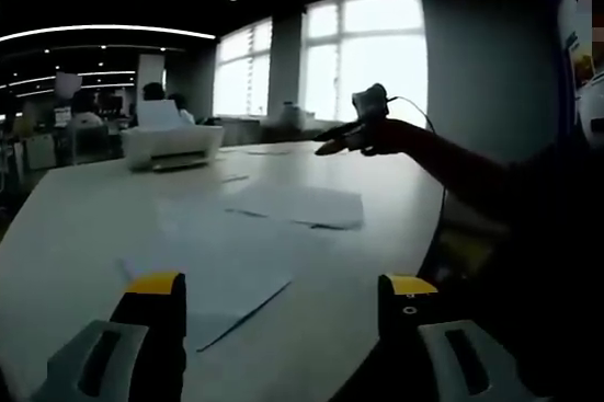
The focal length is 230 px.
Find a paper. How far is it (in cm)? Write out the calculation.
Pixel: (315, 207)
Opposite edges: (226, 196), (361, 213)
Apparent size = √((361 - 226)² + (213 - 196)²) = 136 px
Actual size ≈ 32.5 cm
Depth = focal length × actual size / apparent size = 230 × 32.5 / 136 = 55.0 cm
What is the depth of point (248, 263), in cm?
30.4
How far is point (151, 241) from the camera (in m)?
0.327
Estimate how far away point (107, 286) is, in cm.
20.6
